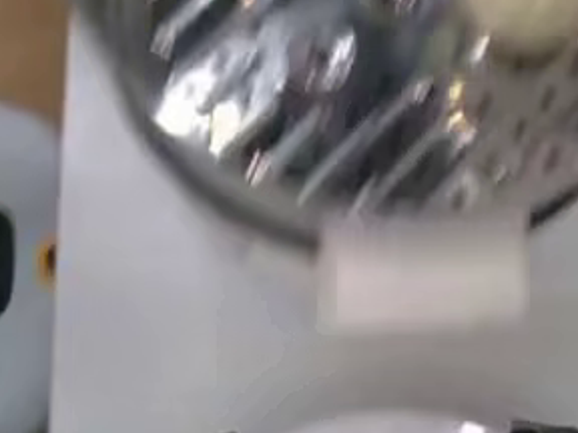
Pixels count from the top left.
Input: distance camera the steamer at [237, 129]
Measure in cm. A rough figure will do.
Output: 34
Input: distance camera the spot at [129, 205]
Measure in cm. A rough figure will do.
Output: 48
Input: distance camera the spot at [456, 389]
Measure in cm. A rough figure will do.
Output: 44
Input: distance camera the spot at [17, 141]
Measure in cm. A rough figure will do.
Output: 109
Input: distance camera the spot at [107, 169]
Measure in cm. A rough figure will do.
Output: 49
